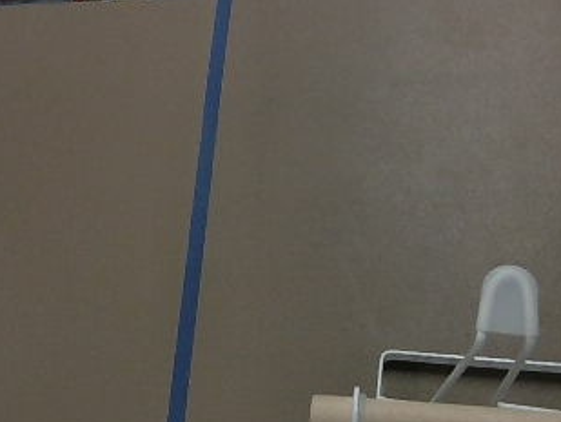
point (146, 371) depth from viewpoint: 46.3 cm
point (403, 142) distance from lens: 49.8 cm
closer to camera (point (213, 97) vs point (489, 373)): point (489, 373)
farther item, point (55, 104) vs point (356, 279): point (55, 104)
point (374, 200) distance from viewpoint: 48.5 cm
distance point (55, 104) to point (146, 371): 19.4 cm
